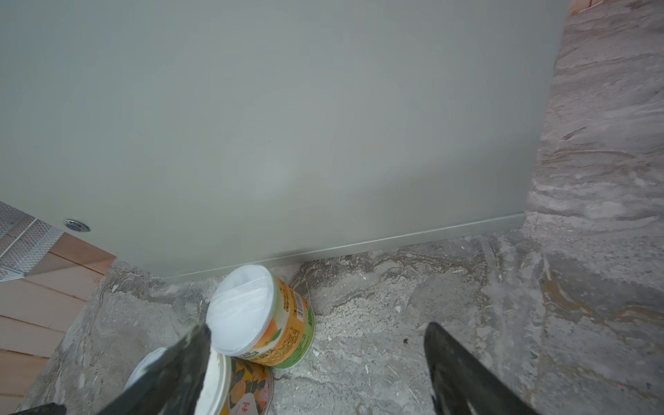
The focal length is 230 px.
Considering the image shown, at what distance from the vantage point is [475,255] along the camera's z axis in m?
0.223

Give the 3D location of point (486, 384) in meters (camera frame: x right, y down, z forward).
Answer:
(0.046, 0.046, 0.063)

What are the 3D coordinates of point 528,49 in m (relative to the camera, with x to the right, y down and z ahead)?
(0.108, -0.073, 0.117)

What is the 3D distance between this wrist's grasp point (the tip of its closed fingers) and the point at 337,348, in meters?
0.165

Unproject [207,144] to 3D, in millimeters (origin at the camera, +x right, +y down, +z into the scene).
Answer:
(-85, -43, 183)

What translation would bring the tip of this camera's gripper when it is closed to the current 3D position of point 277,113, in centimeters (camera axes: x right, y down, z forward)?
(-2.5, -10.7, 6.3)

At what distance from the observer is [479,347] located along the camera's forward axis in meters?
0.185

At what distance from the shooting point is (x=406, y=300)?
0.229m

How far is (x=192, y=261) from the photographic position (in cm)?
35.3

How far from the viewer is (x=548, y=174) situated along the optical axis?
234 millimetres

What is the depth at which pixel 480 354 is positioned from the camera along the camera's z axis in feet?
0.596

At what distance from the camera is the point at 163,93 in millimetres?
154

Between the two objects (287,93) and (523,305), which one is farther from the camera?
(523,305)

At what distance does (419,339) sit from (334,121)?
0.190 m

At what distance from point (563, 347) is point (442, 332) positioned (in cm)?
16.2

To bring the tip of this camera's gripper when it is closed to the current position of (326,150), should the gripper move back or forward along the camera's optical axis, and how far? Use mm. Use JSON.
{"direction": "forward", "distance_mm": 82}

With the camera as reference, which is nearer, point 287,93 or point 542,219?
point 287,93

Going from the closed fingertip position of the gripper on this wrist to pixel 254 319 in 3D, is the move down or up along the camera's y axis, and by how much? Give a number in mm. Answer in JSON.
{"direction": "down", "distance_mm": 40}

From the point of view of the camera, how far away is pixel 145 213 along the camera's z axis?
0.878 feet

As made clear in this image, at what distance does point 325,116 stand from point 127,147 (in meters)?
0.168

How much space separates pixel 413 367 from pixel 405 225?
117mm

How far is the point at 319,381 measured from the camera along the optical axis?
8.80 inches

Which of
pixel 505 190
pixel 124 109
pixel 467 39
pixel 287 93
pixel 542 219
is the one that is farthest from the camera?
pixel 542 219

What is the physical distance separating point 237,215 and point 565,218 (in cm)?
31.1

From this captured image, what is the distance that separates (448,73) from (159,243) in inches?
14.29

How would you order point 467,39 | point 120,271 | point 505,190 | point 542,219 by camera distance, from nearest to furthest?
point 467,39 → point 505,190 → point 542,219 → point 120,271
